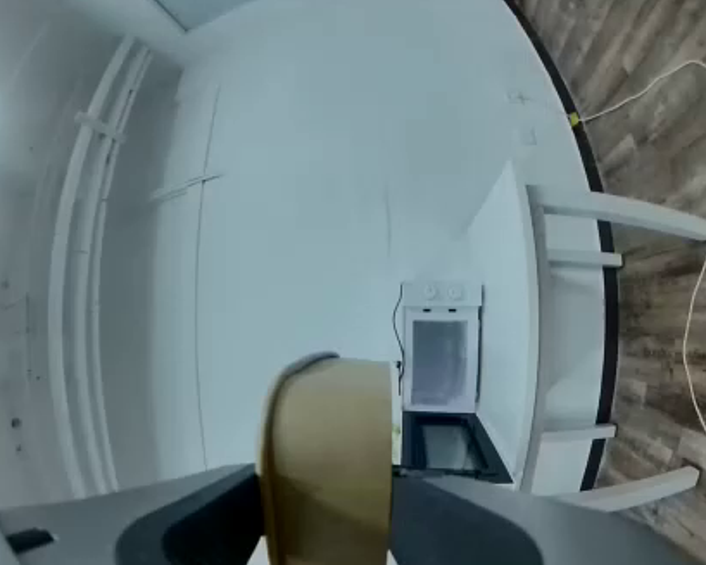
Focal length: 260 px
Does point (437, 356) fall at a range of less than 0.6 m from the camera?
Nope.
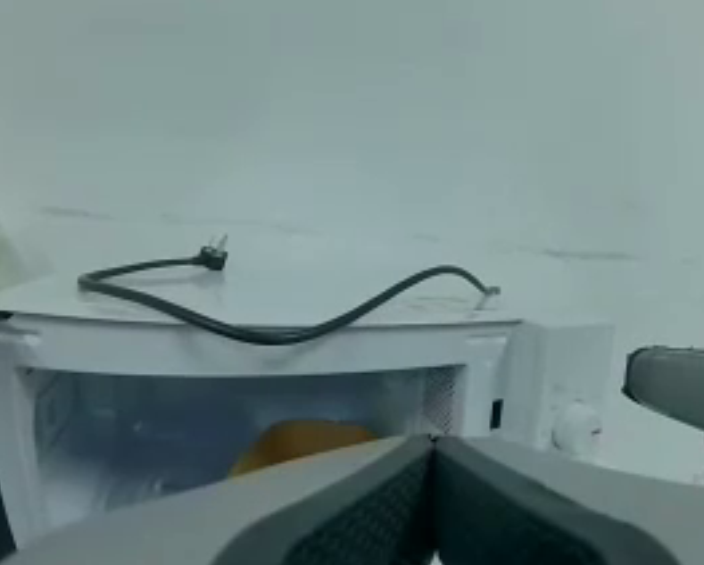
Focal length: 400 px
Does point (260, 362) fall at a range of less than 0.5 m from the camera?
Yep.
